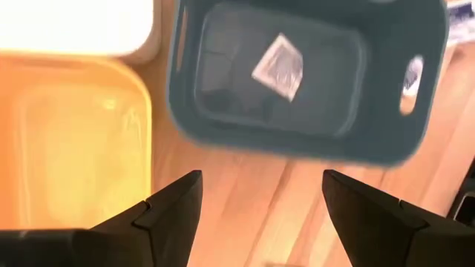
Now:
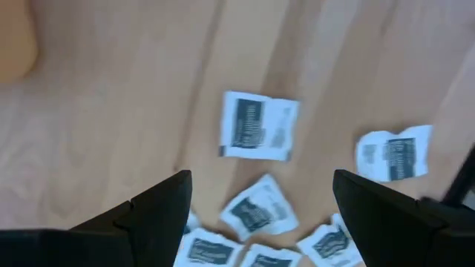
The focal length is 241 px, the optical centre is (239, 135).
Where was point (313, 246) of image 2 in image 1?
out of view
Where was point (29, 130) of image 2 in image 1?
out of view
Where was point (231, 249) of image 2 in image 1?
out of view
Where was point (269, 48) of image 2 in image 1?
[291, 247]
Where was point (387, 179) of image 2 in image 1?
out of view
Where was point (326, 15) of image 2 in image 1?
[325, 229]
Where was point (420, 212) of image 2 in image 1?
on the gripper
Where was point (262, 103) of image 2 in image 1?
out of view
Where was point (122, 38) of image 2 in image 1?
[203, 243]
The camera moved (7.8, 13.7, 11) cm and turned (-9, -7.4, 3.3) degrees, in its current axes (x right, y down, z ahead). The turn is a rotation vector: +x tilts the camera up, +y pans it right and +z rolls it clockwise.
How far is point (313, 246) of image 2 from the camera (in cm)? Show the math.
In image 1: out of view, so can't triangulate
Depth by eye ≈ 20.9 cm
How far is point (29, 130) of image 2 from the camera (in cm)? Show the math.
In image 1: out of view, so can't triangulate
Depth by eye ≈ 17.0 cm
